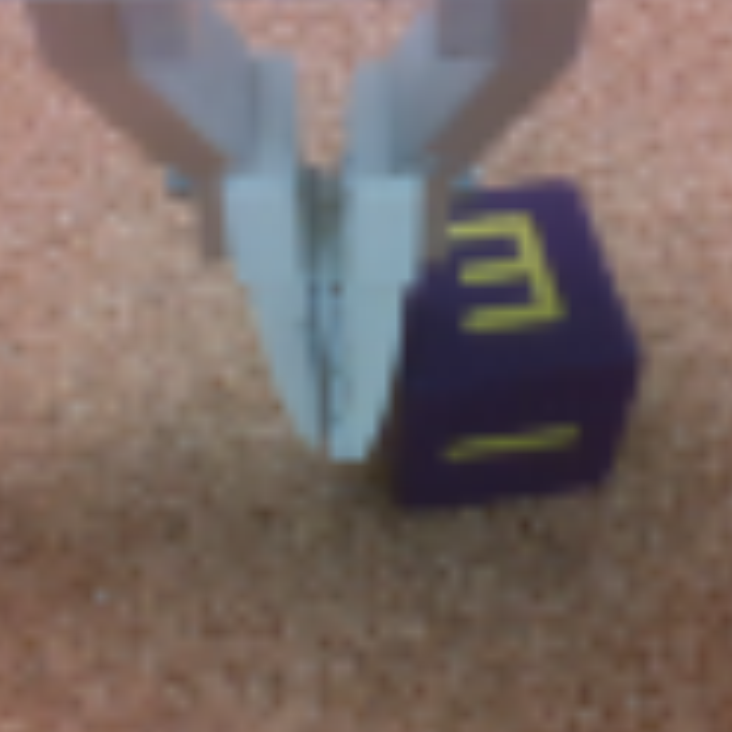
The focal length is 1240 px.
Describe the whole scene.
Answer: A grey gripper with its jaws closed reaches down from the top of the view. Just to the right of its tips is a dark purple block with yellow markings on its faces. Both are seen against a speckled pinkish-brown surface.
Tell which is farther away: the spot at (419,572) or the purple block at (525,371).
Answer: the purple block at (525,371)
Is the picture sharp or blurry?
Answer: Blurry and low resolution
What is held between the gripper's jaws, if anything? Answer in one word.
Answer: Nothing
